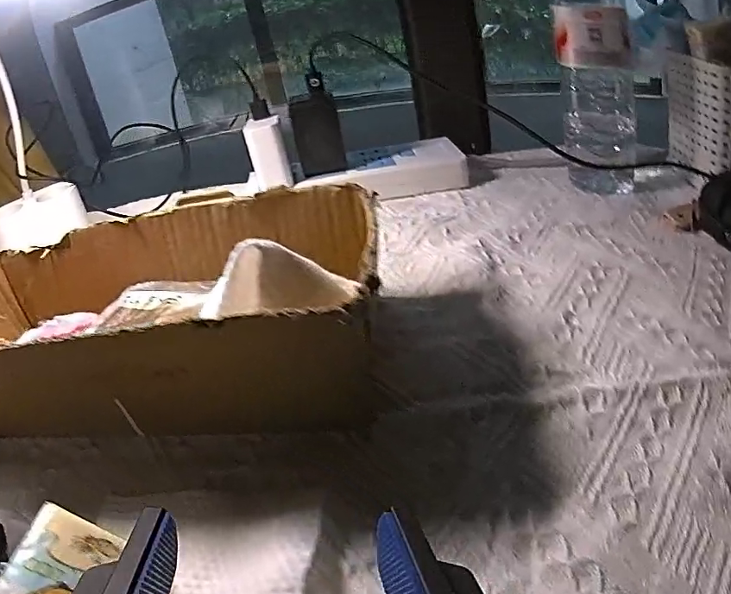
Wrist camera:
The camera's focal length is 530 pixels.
camera to pixel <659, 180> distance pls
Use a full sentence.
Answer: The camera sees pixel <659, 180> at a depth of 419 mm.
what depth is pixel <22, 272> at
Use a full sentence.
Answer: In this image, the depth of pixel <22, 272> is roughly 316 mm.
the depth at pixel <603, 200>? Use a full sentence.
Answer: The z-distance from the camera to pixel <603, 200> is 392 mm.
Is distance camera to pixel <351, 436> smaller than 100 mm?
Answer: no
For this image, determine the depth of pixel <627, 236>. Use a full sentence.
Answer: The z-distance from the camera to pixel <627, 236> is 339 mm.
Let me know whether pixel <301, 325> is farther from the camera than 100 mm.
Answer: yes
Estimate how far from the lens pixel <81, 584> is. Use a full sentence.
Answer: Pixel <81, 584> has a depth from the camera of 77 mm.
